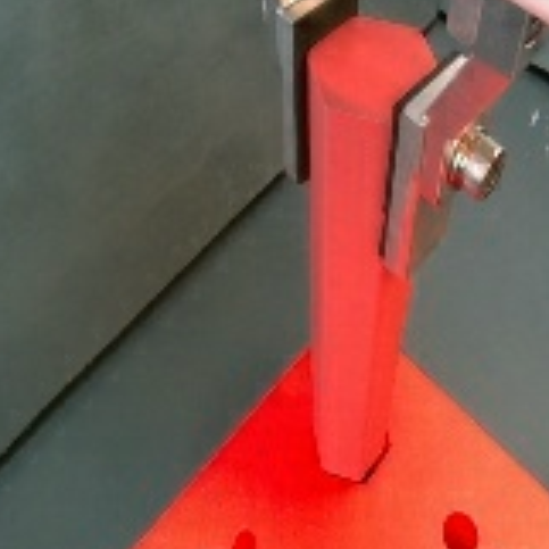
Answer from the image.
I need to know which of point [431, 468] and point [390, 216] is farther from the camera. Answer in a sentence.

Checking point [431, 468] against point [390, 216], the farther from the camera turns out to be point [431, 468].

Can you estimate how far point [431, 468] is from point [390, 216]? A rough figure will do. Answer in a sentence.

From point [390, 216] to point [431, 468] it is 14 centimeters.

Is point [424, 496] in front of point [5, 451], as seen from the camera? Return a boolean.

True

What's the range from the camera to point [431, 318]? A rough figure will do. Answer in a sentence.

Looking through the camera, point [431, 318] is about 33 centimeters away.

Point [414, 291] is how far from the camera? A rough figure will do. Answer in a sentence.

As far as I can tell, point [414, 291] is 34 centimeters from the camera.

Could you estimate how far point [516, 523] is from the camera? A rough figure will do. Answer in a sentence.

The distance from the camera to point [516, 523] comes out to 21 centimeters.

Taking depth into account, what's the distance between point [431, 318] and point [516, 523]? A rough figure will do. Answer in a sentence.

Going straight from point [431, 318] to point [516, 523] covers 13 centimeters.

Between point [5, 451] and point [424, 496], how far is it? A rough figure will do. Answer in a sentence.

The direct distance between point [424, 496] and point [5, 451] works out to 23 centimeters.

